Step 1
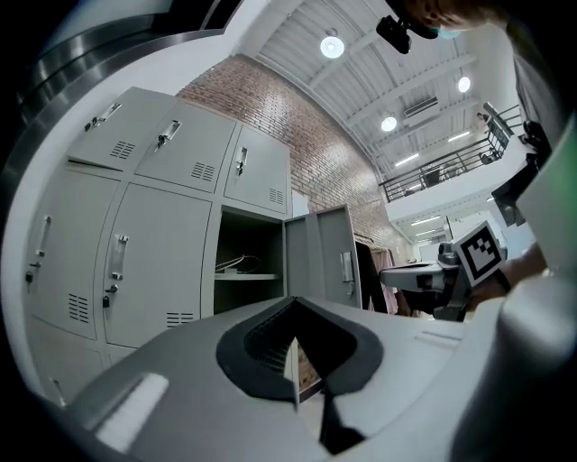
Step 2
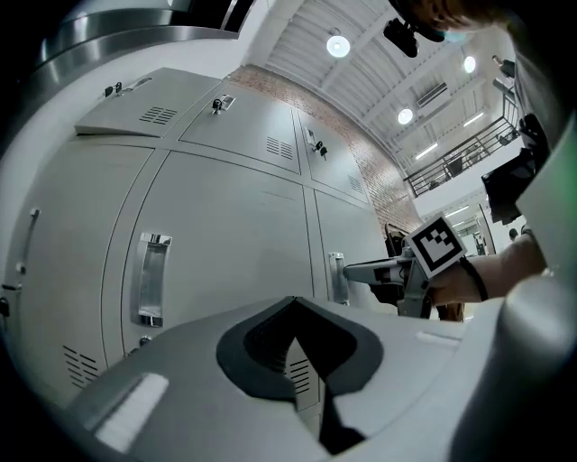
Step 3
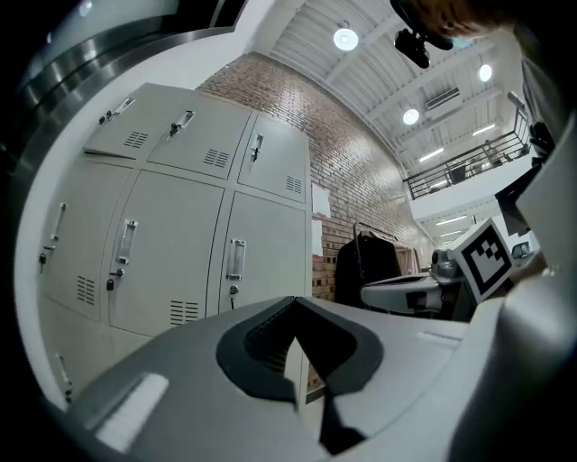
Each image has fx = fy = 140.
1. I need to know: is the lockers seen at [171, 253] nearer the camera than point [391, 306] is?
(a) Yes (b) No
(b) No
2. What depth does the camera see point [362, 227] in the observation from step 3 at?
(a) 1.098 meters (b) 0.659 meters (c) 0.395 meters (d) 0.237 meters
(a) 1.098 meters
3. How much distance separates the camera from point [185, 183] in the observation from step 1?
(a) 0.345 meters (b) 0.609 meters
(a) 0.345 meters
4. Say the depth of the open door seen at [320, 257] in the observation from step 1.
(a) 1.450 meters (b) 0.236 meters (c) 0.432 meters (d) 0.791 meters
(c) 0.432 meters
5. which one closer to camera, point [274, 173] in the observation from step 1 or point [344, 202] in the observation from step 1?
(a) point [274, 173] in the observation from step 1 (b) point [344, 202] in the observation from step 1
(a) point [274, 173] in the observation from step 1
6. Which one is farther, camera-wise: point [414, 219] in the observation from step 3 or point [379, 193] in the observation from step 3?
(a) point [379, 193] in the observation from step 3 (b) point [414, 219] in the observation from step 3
(b) point [414, 219] in the observation from step 3
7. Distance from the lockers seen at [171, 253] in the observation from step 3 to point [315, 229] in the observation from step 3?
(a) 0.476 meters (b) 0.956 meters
(b) 0.956 meters
